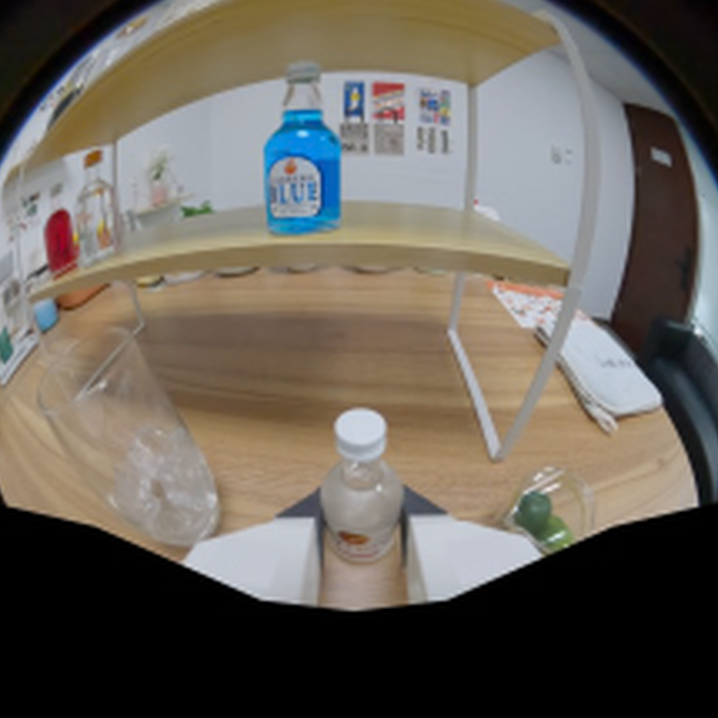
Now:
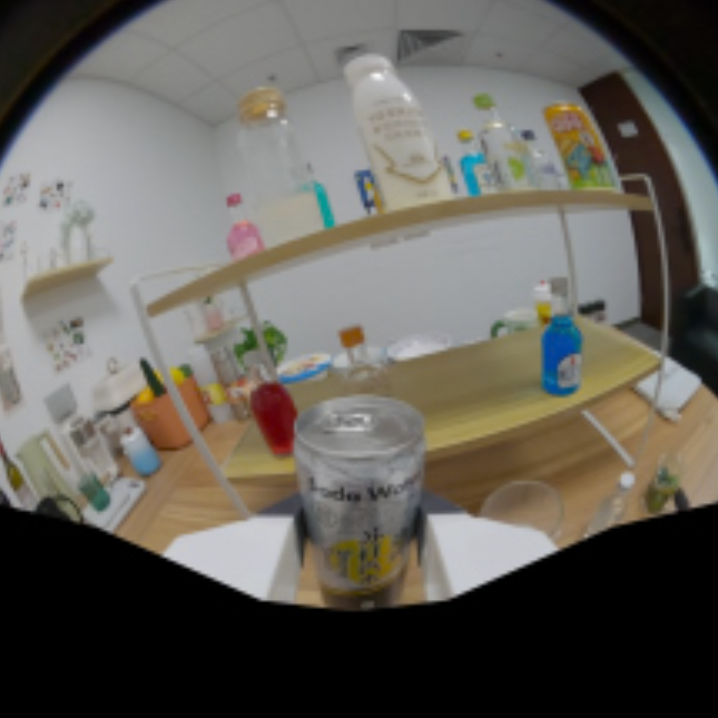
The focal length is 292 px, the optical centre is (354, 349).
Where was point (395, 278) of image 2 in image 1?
[357, 189]
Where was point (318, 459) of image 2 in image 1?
moved
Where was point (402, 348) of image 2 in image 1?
hidden
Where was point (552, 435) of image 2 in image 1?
[392, 358]
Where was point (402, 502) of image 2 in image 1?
moved
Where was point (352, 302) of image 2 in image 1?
hidden
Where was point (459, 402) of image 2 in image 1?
[180, 235]
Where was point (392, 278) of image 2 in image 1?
[354, 188]
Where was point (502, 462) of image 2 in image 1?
[303, 365]
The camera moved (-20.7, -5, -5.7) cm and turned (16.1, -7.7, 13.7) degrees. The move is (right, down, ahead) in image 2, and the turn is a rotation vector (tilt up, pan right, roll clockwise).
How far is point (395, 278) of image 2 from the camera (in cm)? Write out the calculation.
Same point in image 1: (357, 189)
Lens distortion: too large to triangulate
Estimated depth ≈ 196.0 cm
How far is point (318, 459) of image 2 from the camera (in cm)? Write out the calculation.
Same point in image 1: it moved, so can't triangulate
Estimated depth ≈ 9.5 cm
